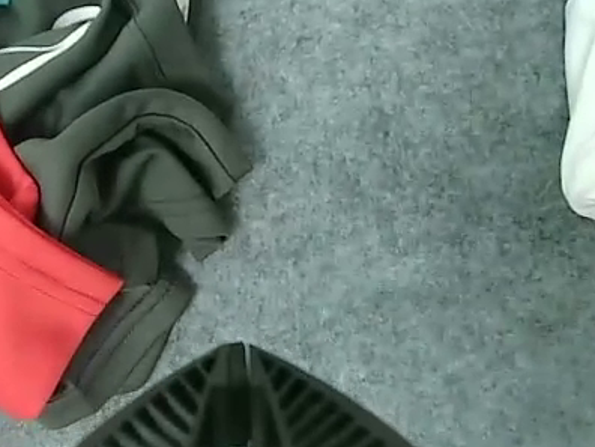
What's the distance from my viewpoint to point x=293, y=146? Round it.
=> 27 cm
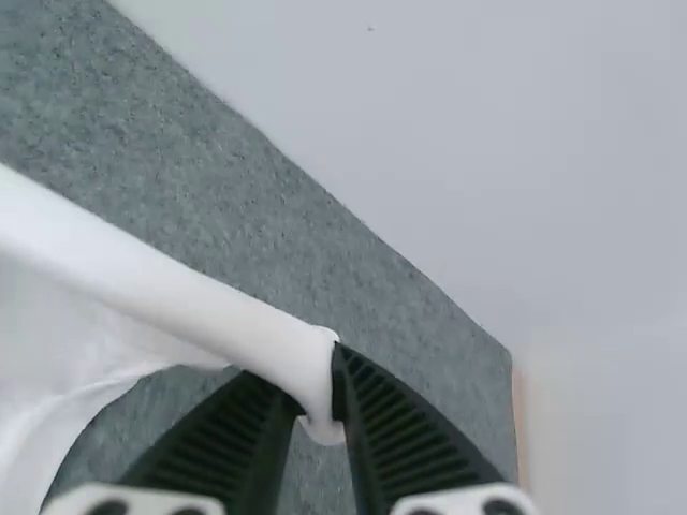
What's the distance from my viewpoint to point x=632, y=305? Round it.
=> 47 cm
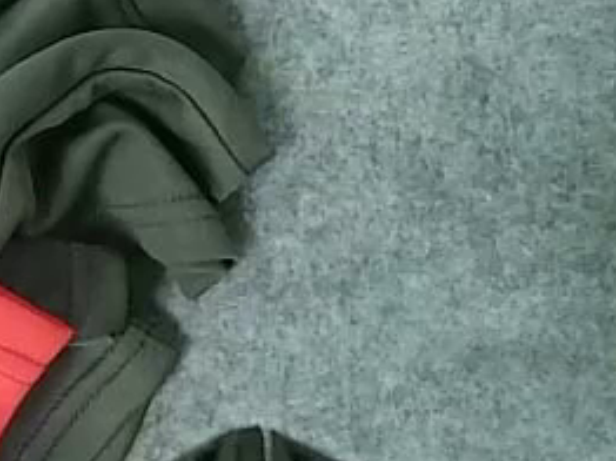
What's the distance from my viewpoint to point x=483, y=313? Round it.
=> 27 cm
